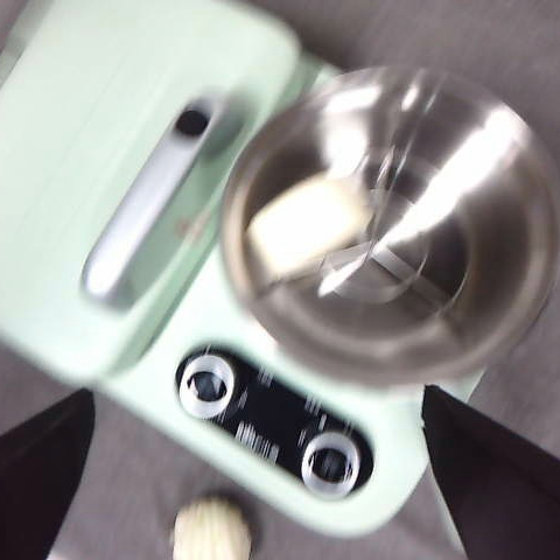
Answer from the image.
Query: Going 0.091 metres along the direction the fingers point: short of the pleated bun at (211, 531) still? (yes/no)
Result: Yes
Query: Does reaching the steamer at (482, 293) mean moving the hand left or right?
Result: Right
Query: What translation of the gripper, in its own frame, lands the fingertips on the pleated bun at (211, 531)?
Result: Left 0.031 metres, down 0.212 metres, forward 0.163 metres
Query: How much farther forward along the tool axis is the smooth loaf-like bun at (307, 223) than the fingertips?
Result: 0.143 metres
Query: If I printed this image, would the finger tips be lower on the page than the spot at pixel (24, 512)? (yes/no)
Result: No
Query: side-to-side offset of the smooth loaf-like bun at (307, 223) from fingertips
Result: Right 0.023 metres
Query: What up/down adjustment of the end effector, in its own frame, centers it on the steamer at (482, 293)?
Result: Down 0.026 metres
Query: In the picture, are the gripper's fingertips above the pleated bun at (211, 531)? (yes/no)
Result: Yes
